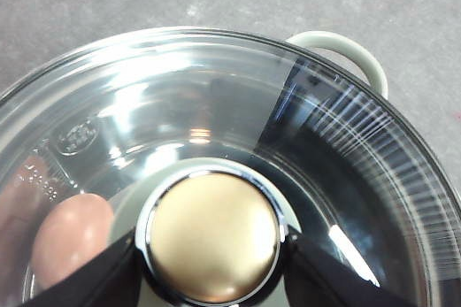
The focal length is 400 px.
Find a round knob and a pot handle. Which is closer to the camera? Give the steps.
Round knob: pixel (211, 227), depth ≈ 11.4 cm
Pot handle: pixel (338, 43), depth ≈ 24.8 cm
Depths: 11.4 < 24.8
Closer to the camera: round knob
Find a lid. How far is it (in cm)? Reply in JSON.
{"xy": [121, 117], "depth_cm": 22.5}
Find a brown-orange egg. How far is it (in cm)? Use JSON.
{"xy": [72, 234], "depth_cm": 23.2}
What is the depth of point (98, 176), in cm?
23.7
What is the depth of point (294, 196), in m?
0.268
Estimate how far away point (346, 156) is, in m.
0.229
